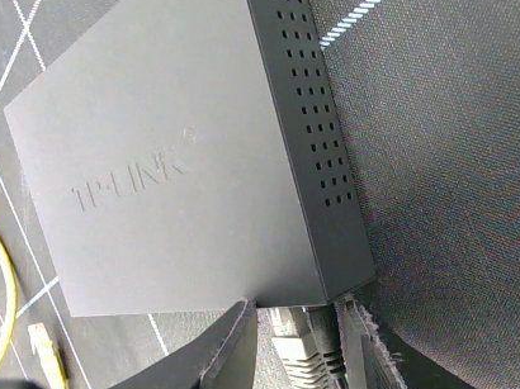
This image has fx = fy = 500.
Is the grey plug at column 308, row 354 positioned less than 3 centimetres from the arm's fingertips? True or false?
true
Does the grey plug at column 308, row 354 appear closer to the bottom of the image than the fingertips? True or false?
true
